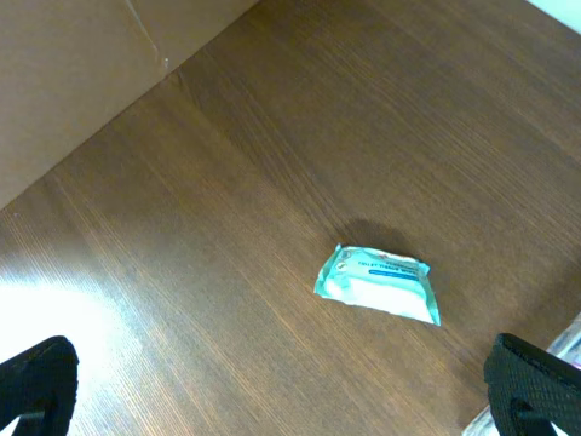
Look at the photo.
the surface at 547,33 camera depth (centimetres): 50.2
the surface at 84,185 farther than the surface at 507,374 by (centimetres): 43.2
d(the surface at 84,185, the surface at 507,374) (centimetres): 53.9
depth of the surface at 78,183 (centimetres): 51.5
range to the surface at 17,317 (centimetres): 47.1
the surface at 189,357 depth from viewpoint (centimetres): 43.5
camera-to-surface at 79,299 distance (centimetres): 46.9
